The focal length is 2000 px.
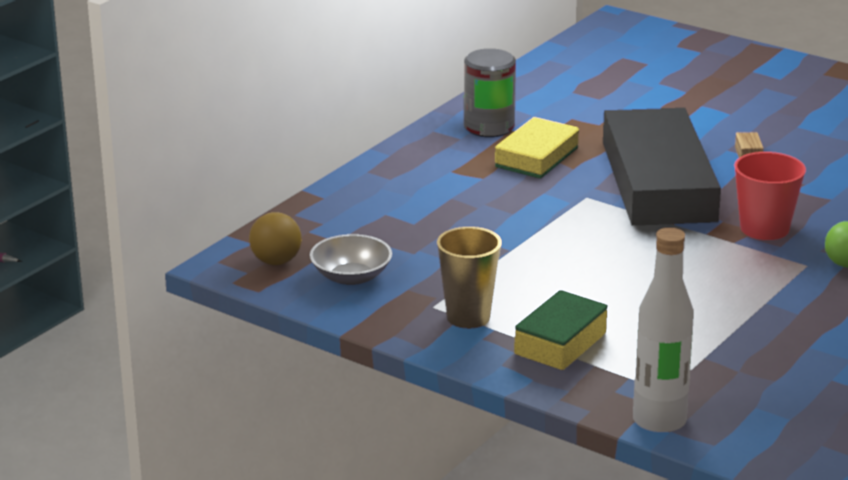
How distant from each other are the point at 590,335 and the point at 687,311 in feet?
0.740

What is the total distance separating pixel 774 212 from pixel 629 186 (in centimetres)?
19.3

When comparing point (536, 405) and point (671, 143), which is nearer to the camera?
point (536, 405)

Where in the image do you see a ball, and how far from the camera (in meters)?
(275, 238), 2.499 meters

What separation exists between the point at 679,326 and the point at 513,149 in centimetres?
67.0

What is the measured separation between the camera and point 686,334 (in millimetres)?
2154

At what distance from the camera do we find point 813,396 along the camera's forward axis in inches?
89.22

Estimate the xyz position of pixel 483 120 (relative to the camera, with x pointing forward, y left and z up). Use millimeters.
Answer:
(2851, -85, 170)

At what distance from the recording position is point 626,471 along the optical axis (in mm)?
3440

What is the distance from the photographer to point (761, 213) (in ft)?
8.429

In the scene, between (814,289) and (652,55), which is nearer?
(814,289)

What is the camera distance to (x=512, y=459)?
11.397 ft

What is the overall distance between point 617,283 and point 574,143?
0.375 m

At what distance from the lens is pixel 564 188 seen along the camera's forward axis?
8.939 ft

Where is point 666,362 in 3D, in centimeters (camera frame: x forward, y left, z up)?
(216.1, -26.2, -13.2)

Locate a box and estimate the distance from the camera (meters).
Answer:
(660, 167), 2.662 meters

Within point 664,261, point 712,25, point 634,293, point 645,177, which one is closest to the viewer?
point 664,261

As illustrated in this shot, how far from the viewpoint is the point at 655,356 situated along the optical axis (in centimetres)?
216.1

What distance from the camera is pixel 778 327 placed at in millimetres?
2400
